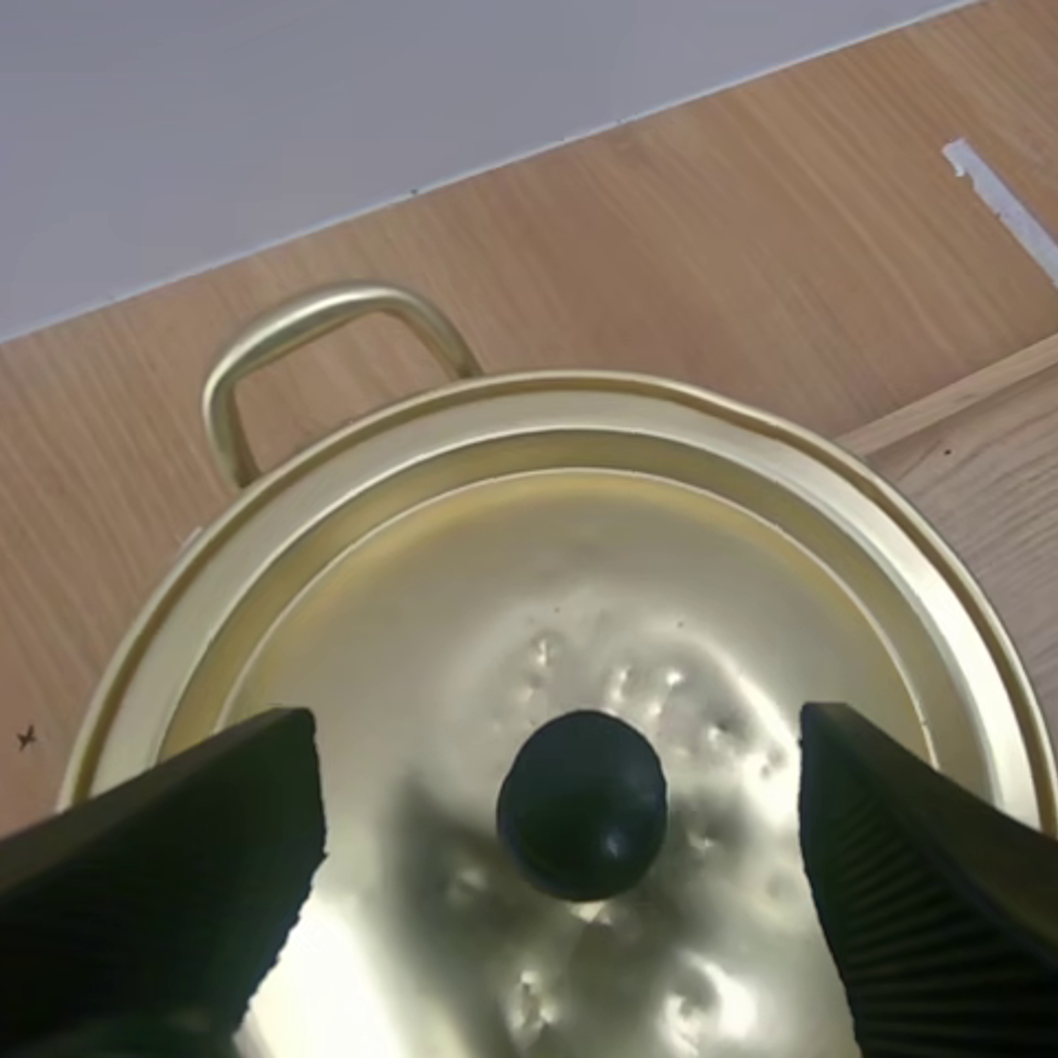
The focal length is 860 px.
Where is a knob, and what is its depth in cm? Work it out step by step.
Pixel: (580, 803)
Opposite edges: (544, 892), (627, 724)
Size in the image = sqrt((627 - 544)^2 + (892 - 724)^2) = 187 px
True size ≈ 2.8 cm
Distance from the camera = focal length * true size / size in the image = 860 * 2.8 / 187 = 12.9 cm
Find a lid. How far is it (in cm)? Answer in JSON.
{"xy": [679, 585], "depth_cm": 16.4}
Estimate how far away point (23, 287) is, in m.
0.245
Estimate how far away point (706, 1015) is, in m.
0.135
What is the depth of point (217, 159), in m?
0.260
